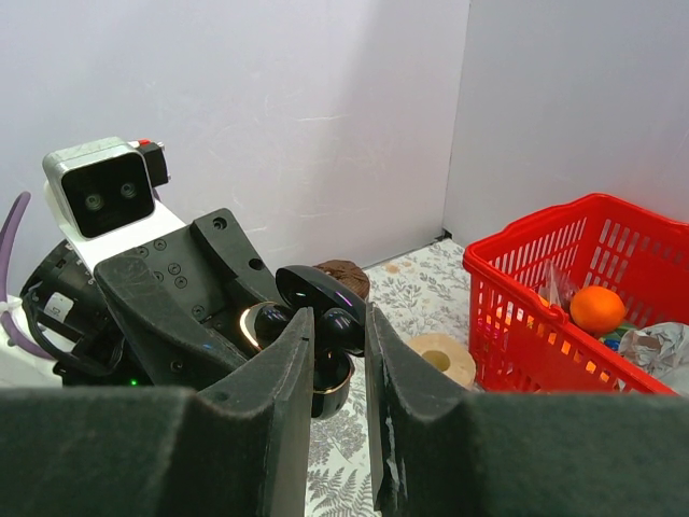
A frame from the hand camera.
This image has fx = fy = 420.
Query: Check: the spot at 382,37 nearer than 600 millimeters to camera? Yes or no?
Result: no
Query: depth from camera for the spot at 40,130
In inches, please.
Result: Approximately 22 inches.
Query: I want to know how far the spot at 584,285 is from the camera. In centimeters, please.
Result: 74 centimeters or so.
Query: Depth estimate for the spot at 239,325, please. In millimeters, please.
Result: Roughly 174 millimeters.
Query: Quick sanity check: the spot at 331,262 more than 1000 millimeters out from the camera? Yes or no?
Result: no
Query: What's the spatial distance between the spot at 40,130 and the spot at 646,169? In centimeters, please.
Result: 86 centimeters
